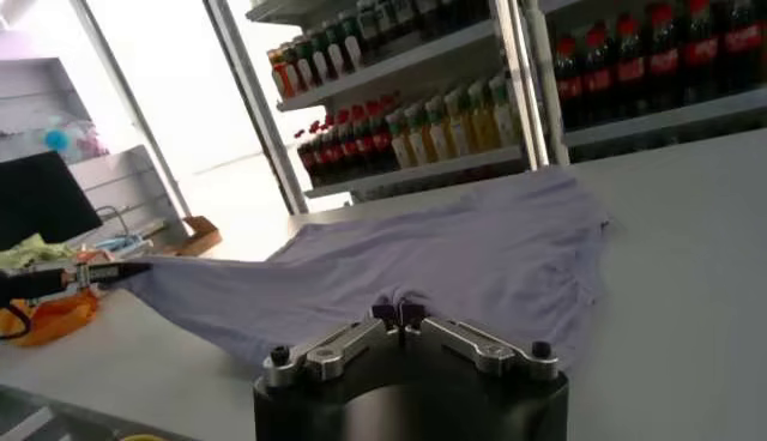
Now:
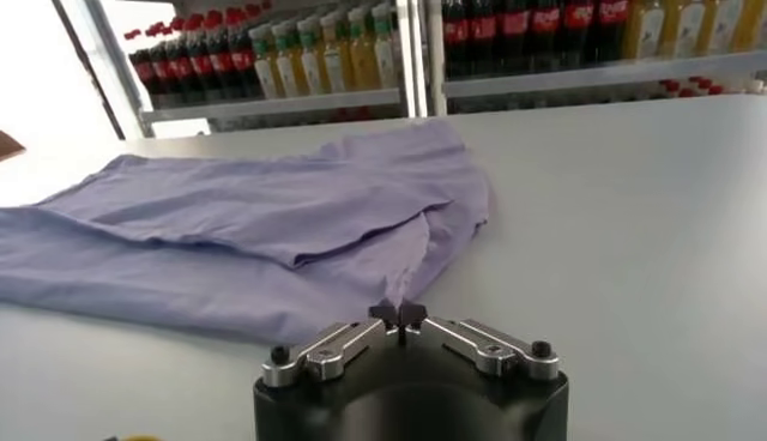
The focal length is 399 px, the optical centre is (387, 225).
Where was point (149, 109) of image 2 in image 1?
[309, 188]
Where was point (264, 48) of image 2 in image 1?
[398, 128]
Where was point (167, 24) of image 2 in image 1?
[322, 122]
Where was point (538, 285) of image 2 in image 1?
[657, 290]
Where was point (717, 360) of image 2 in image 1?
out of view
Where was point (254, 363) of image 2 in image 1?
hidden
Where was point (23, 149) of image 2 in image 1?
[216, 229]
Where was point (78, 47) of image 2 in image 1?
[263, 145]
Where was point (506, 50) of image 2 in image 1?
[624, 96]
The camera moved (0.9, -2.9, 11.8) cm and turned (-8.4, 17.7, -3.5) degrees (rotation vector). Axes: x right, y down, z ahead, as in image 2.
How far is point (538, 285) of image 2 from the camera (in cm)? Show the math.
In image 1: (657, 290)
Lens distortion: small
With the camera's turn undone = (657, 290) rotated by (8.4, -17.7, 3.5) degrees = (500, 236)
Parallax in y = 236 − 285 = -49 px
Pixels from centre = 236 − 225 = 11 px
Depth = (focal length × move down − pixels from centre × move ahead) / parallax = (399 × (-2.9) − 11 × 11.8) / (-49) = (-1157.1 − 129.8) / (-49) = -1286.9 / (-49) = 26.3 cm
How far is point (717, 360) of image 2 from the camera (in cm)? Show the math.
In image 1: out of view, so can't triangulate
Depth ≈ 20.1 cm
